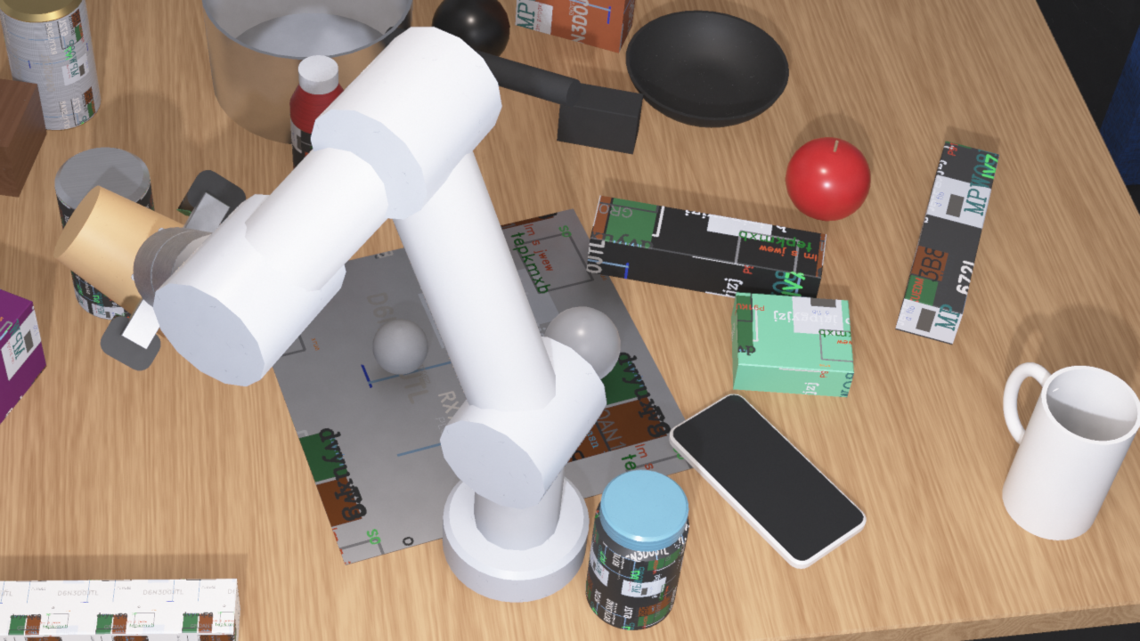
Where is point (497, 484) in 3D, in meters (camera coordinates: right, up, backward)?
(-0.046, -0.103, -1.198)

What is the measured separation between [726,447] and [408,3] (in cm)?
45.5

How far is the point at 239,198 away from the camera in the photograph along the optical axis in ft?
4.146

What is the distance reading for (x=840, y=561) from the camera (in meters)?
1.326

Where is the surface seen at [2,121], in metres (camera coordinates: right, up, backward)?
(-0.439, 0.154, -1.476)

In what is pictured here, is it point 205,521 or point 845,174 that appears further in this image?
point 845,174

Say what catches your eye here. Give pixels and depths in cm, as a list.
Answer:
- ball [588, 336]: 137.3 cm

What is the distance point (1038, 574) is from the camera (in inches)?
52.35

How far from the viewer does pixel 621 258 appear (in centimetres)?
146.8

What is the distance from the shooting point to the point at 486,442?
1.173m

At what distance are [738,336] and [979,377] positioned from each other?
19.0 cm

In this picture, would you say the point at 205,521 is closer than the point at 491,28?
Yes

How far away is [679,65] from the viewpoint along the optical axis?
1.649 meters

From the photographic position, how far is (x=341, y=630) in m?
1.262

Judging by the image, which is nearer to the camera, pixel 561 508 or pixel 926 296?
pixel 561 508

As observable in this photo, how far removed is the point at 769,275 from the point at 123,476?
500mm

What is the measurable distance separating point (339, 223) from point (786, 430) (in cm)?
46.6

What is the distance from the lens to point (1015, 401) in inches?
53.90
